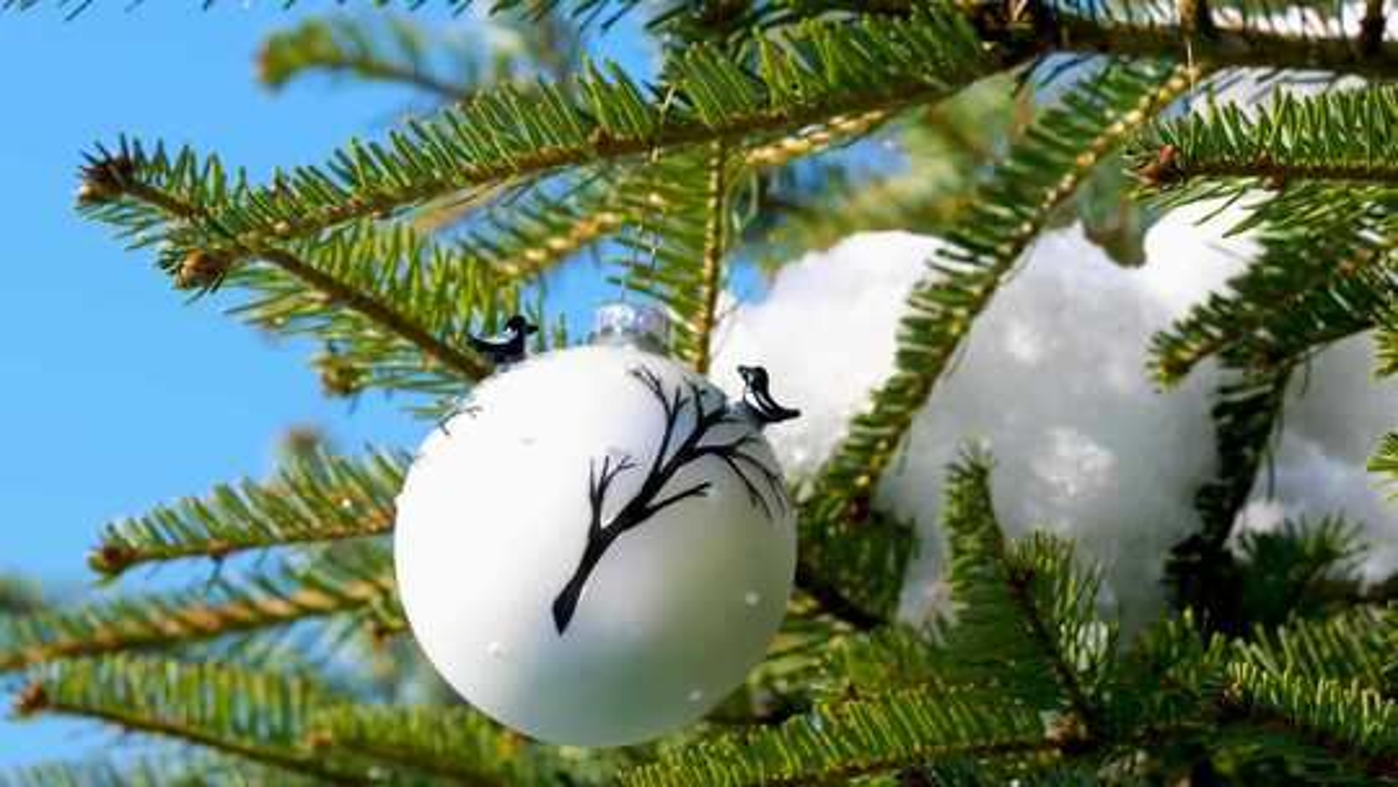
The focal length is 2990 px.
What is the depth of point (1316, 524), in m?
0.704
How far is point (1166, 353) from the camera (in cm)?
67.6
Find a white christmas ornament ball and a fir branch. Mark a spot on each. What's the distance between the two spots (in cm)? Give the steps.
White christmas ornament ball: at (596, 544), depth ≈ 56.4 cm
Fir branch: at (987, 267), depth ≈ 67.7 cm
Offset in the image plane ≈ 10.2 cm
Depth offset = 67.7 - 56.4 = 11.3 cm
Straight-line distance = sqrt(offset in the image plane^2 + depth offset^2) = sqrt(10.2^2 + 11.3^2) = 15.2 cm
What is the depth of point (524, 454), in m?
0.571
